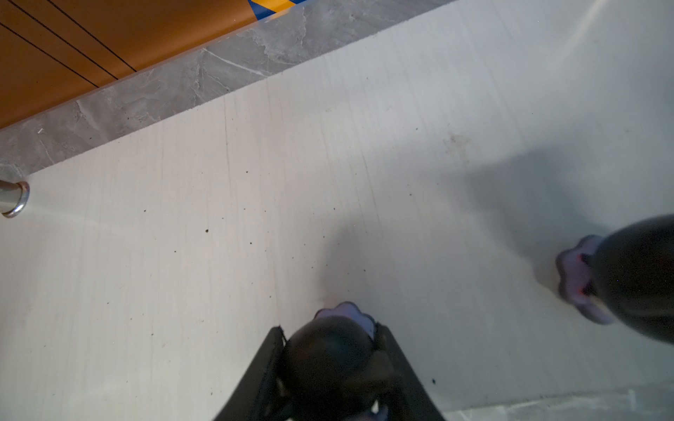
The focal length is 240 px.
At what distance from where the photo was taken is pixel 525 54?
12.9cm

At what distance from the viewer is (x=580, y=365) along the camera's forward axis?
9.3cm

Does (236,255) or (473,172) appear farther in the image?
(236,255)

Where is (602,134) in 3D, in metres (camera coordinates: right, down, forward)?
(0.128, -0.030, 0.111)

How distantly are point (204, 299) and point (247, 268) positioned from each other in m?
0.031

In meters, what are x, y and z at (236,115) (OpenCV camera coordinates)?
(-0.066, -0.059, 0.169)

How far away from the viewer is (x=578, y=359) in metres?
0.094

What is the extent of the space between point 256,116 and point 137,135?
0.352ft

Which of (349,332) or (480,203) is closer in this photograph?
(349,332)

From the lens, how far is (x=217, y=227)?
0.150 meters

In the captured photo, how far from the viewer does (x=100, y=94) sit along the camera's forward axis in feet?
1.073

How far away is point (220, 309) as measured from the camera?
0.136 m

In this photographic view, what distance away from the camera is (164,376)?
5.30 inches

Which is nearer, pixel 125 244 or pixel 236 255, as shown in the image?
pixel 236 255

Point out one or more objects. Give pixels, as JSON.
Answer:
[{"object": "black-headed figurine", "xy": [328, 353]}]

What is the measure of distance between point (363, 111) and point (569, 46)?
110 millimetres

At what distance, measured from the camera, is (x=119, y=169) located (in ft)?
0.608

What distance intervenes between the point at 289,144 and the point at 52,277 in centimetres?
20.2
